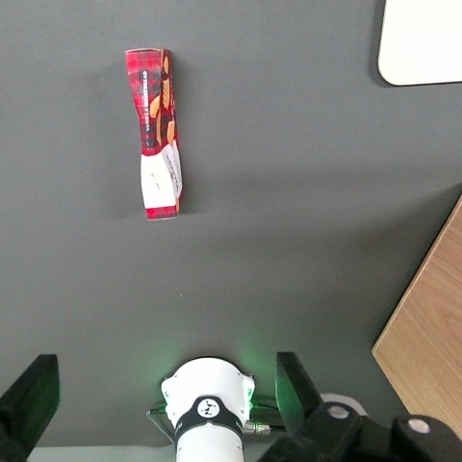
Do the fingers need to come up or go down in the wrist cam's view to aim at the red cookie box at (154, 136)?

up

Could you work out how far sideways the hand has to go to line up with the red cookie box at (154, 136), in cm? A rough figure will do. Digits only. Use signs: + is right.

-3

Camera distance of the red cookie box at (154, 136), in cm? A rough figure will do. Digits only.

46

